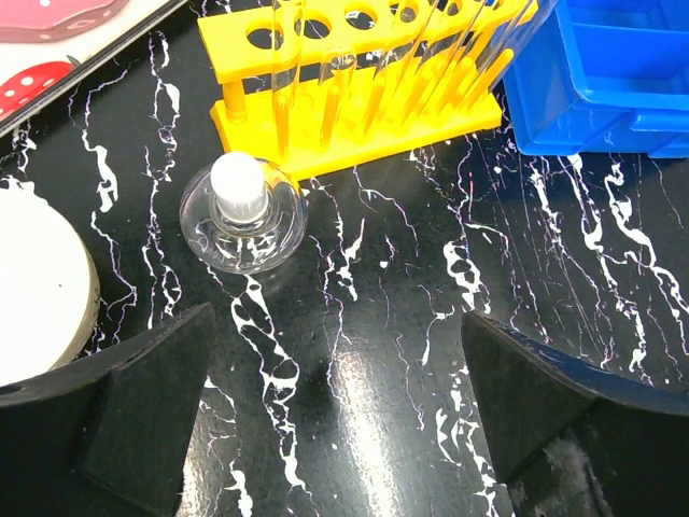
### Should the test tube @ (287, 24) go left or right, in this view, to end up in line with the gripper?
right

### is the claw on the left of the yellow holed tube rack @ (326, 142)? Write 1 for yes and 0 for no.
0

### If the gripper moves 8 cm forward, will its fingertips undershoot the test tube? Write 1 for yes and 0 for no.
1

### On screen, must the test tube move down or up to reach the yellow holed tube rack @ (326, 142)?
down

